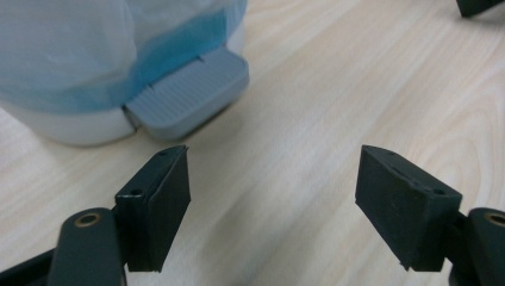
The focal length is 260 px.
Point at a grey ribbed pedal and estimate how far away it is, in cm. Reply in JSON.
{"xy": [193, 92], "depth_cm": 14.1}
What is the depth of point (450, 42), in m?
0.214
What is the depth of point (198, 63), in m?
0.155
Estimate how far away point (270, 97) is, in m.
0.179
